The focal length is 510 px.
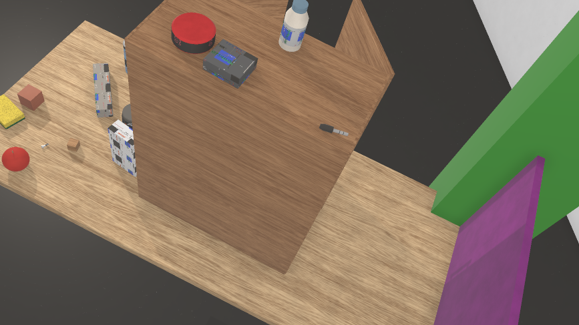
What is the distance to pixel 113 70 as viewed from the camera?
1725mm

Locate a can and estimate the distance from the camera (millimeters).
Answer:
(193,33), 979 millimeters

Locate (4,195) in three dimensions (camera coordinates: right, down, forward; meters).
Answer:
(-1.234, 0.145, 2.226)

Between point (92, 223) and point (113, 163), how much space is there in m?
0.200

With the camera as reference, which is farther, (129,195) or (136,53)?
(129,195)

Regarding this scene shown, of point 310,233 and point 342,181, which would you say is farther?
point 342,181

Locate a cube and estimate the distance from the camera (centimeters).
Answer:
[73, 145], 151.5 centimeters

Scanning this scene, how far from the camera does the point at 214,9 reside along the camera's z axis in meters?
1.077

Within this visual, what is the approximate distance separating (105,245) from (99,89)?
0.841 metres

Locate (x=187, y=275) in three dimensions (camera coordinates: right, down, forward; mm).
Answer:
(-277, 308, 1401)

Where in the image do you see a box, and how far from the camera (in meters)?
(123, 146), 1.428 meters

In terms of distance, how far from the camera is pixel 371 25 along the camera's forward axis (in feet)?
3.769

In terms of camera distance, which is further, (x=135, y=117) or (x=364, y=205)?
(x=364, y=205)

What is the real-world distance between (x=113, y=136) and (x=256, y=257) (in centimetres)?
52.0

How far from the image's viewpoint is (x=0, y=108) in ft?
5.027

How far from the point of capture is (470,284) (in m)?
1.340

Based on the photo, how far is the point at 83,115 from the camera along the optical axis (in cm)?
160.6

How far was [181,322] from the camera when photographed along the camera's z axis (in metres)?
2.089

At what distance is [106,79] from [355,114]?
98.3 cm

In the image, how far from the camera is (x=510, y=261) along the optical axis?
117.3 cm
